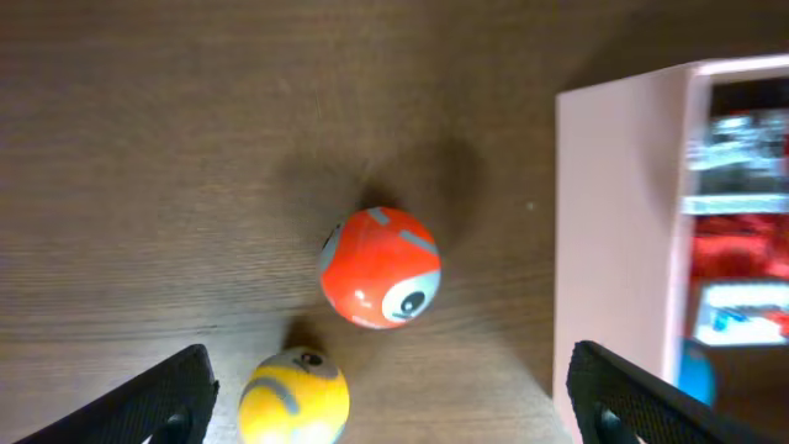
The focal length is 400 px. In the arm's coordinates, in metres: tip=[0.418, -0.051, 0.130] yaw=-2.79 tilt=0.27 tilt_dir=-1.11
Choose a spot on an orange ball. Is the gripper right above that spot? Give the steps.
Orange ball: pixel (379, 265)
Going straight down, the gripper lands at: (399, 266)
Gap right in the image ≈ -0.009 m
Gap up in the image ≈ 0.000 m
Image right, in the arm's axes = (cos(yaw), sin(yaw)) = (cos(-2.79), sin(-2.79)) = (-0.939, -0.344)
Image up, in the arm's axes = (-sin(yaw), cos(yaw)) = (0.344, -0.939)
Move = gap right × image right + gap up × image up = -0.009 × (-0.939, -0.344) + 0.000 × (0.344, -0.939) = (0.008, 0.003) m
New position = tip + move = (0.418, -0.051) + (0.008, 0.003) = (0.426, -0.048) m
Distance to move = √(0.008² + 0.003²) = 0.009 m
Lined up (within 0.02 m)? 0.009 < 0.02, so yes
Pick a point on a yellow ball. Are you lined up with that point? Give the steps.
Yellow ball: pixel (294, 406)
Going straight down, the gripper lands at: (399, 266)
Gap right in the image ≈ -0.051 m
Gap up in the image ≈ -0.075 m
Image right, in the arm's axes = (cos(yaw), sin(yaw)) = (cos(-2.79), sin(-2.79)) = (-0.939, -0.344)
Image up, in the arm's axes = (-sin(yaw), cos(yaw)) = (0.344, -0.939)
Move = gap right × image right + gap up × image up = -0.051 × (-0.939, -0.344) + (-0.075) × (0.344, -0.939) = (0.022, 0.088) m
New position = tip + move = (0.418, -0.051) + (0.022, 0.088) = (0.440, 0.037) m
Distance to move = √(0.022² + 0.088²) = 0.091 m
Lined up (within 0.02 m)? 0.091 ≥ 0.02, so no
